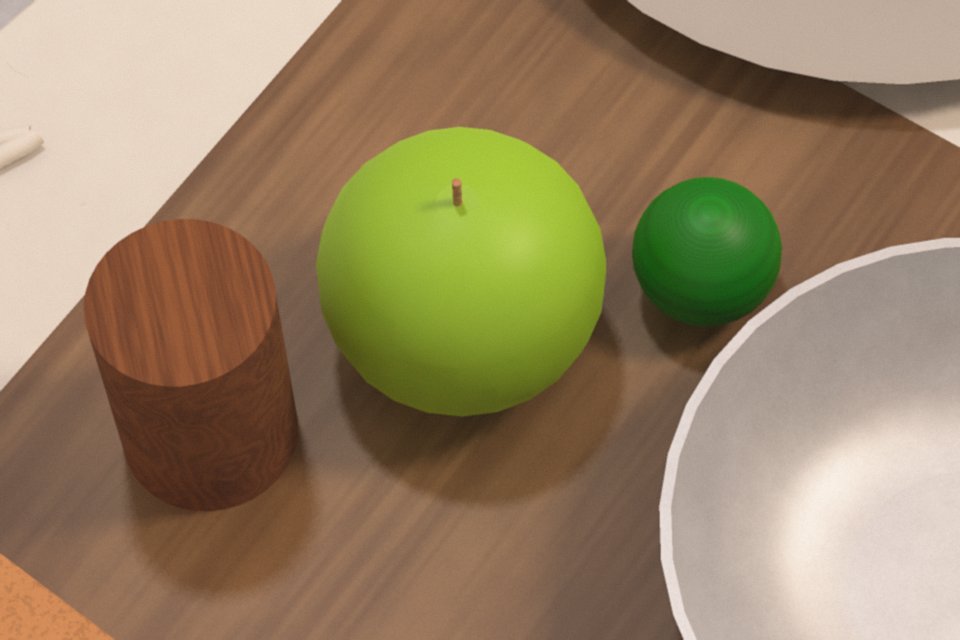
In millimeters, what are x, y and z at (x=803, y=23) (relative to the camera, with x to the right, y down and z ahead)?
(98, -90, 841)

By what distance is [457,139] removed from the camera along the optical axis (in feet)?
2.486

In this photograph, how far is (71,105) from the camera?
849 mm

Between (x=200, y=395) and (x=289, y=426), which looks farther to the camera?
(x=289, y=426)

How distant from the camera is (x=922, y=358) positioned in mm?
782

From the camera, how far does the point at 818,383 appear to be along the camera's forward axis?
0.775 m

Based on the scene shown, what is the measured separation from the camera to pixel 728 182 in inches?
30.97

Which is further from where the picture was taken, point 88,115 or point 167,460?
point 88,115

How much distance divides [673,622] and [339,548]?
0.095 meters

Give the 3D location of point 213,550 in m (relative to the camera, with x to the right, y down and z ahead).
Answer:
(-0.074, 0.064, 0.775)

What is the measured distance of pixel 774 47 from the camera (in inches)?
32.76

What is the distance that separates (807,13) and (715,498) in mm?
172

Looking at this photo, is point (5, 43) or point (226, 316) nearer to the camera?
point (226, 316)

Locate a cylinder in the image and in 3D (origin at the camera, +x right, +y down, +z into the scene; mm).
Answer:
(193, 363), at (-74, 11, 717)

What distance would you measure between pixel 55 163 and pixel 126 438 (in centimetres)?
11.6

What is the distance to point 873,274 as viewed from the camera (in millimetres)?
768

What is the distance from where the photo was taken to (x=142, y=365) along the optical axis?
0.717m

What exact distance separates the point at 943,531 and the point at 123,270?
23.7 cm
